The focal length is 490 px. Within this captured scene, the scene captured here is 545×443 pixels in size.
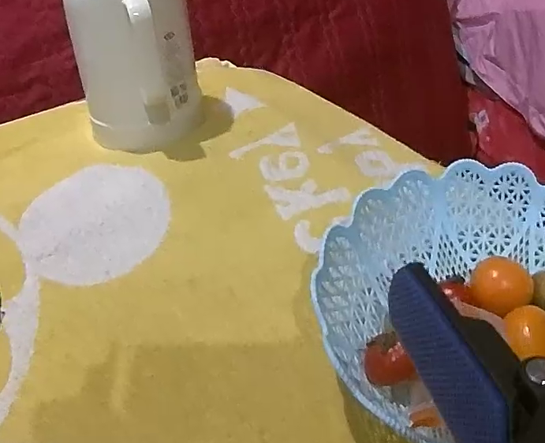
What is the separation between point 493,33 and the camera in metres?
1.179

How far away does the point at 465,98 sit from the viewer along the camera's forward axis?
1.292 metres

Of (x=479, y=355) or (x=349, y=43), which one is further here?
(x=349, y=43)

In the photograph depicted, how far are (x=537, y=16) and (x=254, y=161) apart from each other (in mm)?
992

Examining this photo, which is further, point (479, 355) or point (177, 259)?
point (177, 259)

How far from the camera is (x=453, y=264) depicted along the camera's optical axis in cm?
31.9

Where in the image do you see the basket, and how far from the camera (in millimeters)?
[498,210], 320 millimeters

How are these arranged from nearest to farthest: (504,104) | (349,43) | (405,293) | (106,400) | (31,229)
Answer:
(405,293), (106,400), (31,229), (349,43), (504,104)

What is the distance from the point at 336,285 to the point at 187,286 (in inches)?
4.42

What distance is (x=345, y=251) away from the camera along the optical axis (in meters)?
0.287

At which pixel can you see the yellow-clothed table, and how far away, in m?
[119, 360], 0.282 m

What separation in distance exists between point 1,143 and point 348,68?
2.728ft

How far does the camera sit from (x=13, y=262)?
1.135 feet

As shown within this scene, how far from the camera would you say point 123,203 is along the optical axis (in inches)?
15.75

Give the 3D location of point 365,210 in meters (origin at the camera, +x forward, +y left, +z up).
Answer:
(0.302, -0.059, 0.006)

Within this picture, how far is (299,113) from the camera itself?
1.702 feet

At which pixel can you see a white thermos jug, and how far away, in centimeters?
(132, 28), 37.6 centimeters

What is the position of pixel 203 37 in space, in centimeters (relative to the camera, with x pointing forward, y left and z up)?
(95.4, 14.1, 38.3)

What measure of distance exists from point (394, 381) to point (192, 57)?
15.04 inches

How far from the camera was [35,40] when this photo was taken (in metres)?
0.821
